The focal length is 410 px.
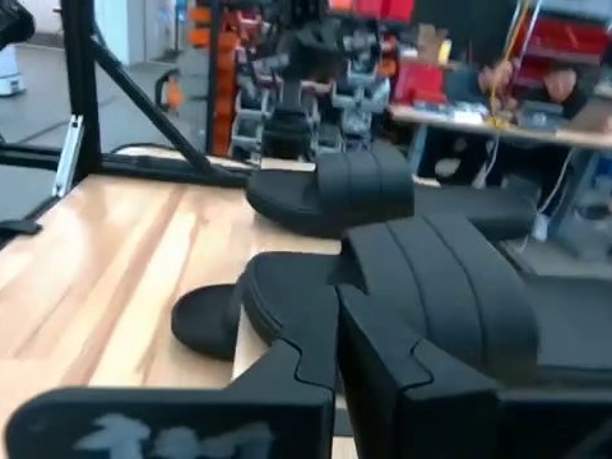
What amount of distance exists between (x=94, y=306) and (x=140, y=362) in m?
0.100

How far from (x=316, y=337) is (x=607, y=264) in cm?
300.8

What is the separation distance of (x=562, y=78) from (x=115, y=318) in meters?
3.048

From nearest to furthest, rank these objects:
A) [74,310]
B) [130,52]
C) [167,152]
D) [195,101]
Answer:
[74,310] < [167,152] < [195,101] < [130,52]

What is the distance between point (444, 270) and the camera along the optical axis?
20.0 centimetres

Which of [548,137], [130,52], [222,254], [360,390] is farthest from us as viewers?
[130,52]

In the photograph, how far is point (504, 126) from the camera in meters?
2.226

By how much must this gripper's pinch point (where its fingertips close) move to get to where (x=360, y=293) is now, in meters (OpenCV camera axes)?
(0.005, -0.004, -0.011)

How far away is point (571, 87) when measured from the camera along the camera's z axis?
8.578 feet

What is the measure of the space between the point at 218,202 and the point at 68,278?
0.939 feet

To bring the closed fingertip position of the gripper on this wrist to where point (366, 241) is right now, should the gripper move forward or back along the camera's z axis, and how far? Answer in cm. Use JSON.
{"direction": "forward", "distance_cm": 11.8}

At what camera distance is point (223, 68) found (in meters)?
2.329

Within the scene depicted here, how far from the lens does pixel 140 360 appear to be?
0.378 metres

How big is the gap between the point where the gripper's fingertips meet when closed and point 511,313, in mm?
116

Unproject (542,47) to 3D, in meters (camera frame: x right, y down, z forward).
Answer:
(2.199, -1.692, 3.893)

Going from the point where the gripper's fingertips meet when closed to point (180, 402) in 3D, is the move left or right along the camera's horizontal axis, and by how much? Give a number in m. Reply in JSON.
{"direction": "left", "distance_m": 0.018}

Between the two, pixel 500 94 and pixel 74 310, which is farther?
pixel 500 94

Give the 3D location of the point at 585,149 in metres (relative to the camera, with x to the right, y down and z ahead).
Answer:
(1.700, -0.485, 2.549)

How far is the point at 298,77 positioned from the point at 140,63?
443.6cm

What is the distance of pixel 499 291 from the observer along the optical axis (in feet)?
0.624

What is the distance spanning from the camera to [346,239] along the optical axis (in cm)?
25.0

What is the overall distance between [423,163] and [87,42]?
2.306 metres

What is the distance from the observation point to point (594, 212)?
2.629m

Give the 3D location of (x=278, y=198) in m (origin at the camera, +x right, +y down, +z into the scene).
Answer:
(-0.022, -0.025, 0.326)

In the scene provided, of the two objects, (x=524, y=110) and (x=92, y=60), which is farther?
(x=524, y=110)

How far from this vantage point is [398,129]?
259.1cm

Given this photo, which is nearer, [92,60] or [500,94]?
[92,60]
